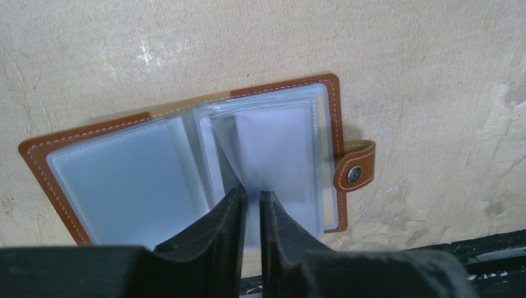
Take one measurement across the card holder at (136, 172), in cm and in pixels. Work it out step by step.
True span ~ 19.0 cm
Edge pixels: (52, 203), (374, 146)
Span in the image = sqrt((374 - 52)**2 + (203 - 146)**2) = 327 px
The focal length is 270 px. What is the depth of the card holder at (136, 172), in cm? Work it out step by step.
Distance = focal length * true span / span in the image = 270 * 19.0 / 327 = 15.7 cm
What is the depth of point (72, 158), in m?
0.147
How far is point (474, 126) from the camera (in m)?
0.159
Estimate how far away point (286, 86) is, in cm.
14.4
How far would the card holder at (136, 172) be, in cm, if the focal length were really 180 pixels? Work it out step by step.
Distance = focal length * true span / span in the image = 180 * 19.0 / 327 = 10.5 cm
